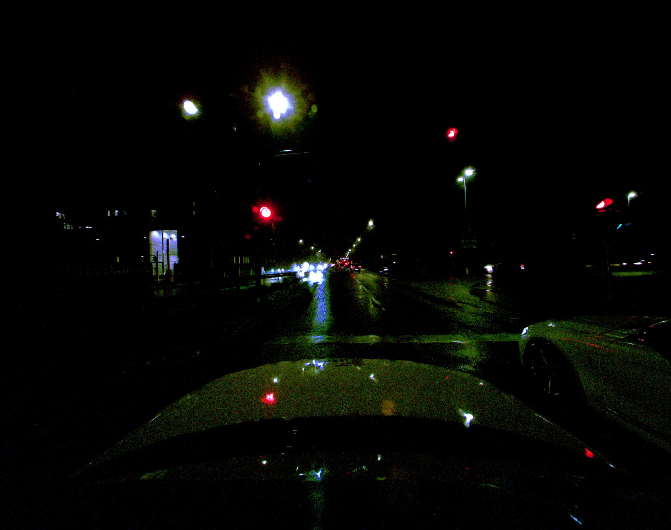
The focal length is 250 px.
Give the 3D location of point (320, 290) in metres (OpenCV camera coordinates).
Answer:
(-1.12, 1.54, 14.62)

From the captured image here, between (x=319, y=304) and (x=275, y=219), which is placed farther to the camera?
(x=319, y=304)

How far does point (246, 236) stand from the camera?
207 feet

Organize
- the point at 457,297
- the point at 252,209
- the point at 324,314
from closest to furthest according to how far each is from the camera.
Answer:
the point at 324,314 → the point at 252,209 → the point at 457,297

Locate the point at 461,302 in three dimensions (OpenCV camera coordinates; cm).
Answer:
(452, 144, 931)

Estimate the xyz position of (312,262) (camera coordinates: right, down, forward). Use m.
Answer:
(-4.62, -0.21, 42.18)

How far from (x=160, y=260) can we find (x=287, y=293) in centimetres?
2422

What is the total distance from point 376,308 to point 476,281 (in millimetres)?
13048

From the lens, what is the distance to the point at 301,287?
14198 millimetres

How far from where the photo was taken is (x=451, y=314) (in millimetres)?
7402

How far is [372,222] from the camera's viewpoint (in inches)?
2100

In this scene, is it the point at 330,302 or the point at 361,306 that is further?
the point at 330,302

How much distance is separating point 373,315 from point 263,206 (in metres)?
5.25

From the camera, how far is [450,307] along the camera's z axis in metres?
8.48

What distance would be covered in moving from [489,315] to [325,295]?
23.8 ft

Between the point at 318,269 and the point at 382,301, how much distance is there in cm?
3273

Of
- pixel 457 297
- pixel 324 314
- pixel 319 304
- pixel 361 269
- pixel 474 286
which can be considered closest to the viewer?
pixel 324 314

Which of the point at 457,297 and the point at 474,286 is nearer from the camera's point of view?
the point at 457,297

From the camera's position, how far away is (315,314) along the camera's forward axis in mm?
7806

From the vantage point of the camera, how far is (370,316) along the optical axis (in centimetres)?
741

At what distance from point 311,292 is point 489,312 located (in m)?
8.70

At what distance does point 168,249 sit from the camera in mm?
28488

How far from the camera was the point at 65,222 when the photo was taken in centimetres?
292
